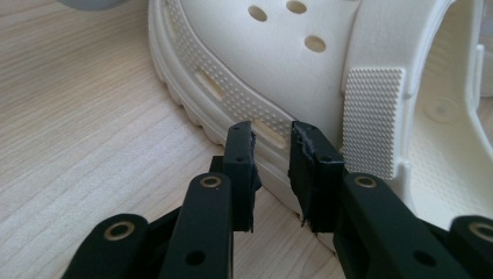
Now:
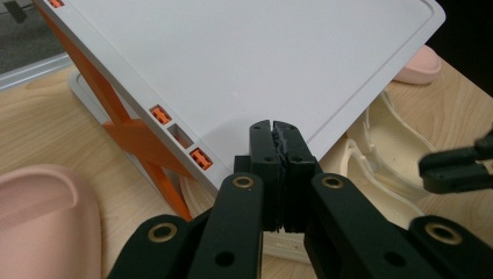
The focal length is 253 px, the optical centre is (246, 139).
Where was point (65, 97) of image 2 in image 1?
out of view
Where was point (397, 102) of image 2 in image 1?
out of view
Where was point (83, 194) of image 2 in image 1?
out of view
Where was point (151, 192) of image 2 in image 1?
out of view
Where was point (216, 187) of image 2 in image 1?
on the gripper
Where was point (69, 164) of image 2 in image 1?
out of view
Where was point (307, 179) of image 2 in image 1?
on the gripper
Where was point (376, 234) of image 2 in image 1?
on the gripper
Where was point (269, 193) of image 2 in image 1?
on the gripper
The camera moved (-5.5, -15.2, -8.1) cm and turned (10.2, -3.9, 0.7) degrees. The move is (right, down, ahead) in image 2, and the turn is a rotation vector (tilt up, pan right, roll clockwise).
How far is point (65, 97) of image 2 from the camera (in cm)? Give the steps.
Same point in image 1: out of view, so can't triangulate
Depth by eye ≈ 28.8 cm
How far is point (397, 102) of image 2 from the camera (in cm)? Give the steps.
Same point in image 1: out of view, so can't triangulate
Depth by eye ≈ 39.7 cm
